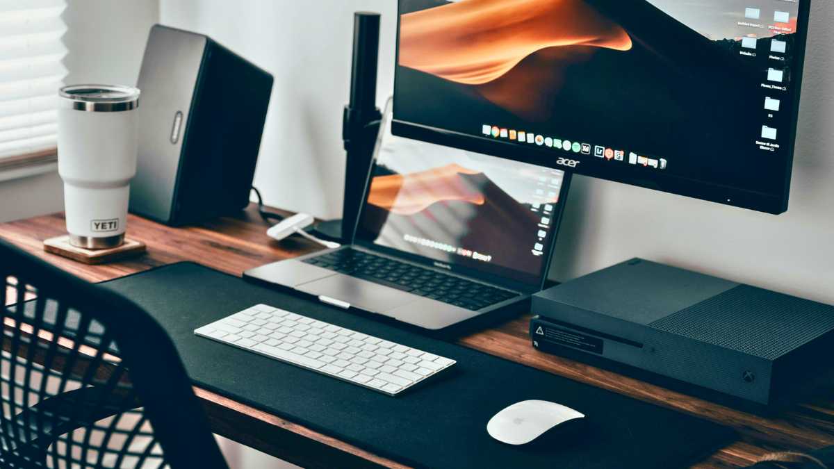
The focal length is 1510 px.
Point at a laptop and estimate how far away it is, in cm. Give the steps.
Location: (436, 236)
Endpoints: (246, 278), (561, 203)
Apparent span = √((561 - 246)² + (278 - 203)²) = 324 px
Real span ≈ 41.2 cm
Depth = focal length · real span / apparent span = 1510 · 41.2 / 324 = 192.0 cm
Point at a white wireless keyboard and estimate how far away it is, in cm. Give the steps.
Location: (326, 349)
Endpoints: (197, 330), (452, 365)
Apparent span = √((452 - 197)² + (365 - 330)²) = 257 px
Real span ≈ 28.8 cm
Depth = focal length · real span / apparent span = 1510 · 28.8 / 257 = 169.2 cm
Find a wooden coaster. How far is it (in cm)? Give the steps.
Location: (91, 253)
Endpoints: (43, 249), (144, 251)
Apparent span = √((144 - 43)² + (251 - 249)²) = 101 px
Real span ≈ 13.1 cm
Depth = focal length · real span / apparent span = 1510 · 13.1 / 101 = 195.9 cm
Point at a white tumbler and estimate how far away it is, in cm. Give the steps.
Location: (97, 161)
Endpoints: (94, 248), (97, 84)
Apparent span = √((97 - 94)² + (248 - 84)²) = 164 px
Real span ≈ 21.0 cm
Depth = focal length · real span / apparent span = 1510 · 21.0 / 164 = 193.4 cm
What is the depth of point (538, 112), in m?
1.805
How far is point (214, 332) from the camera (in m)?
1.715
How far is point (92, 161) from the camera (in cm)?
191.7
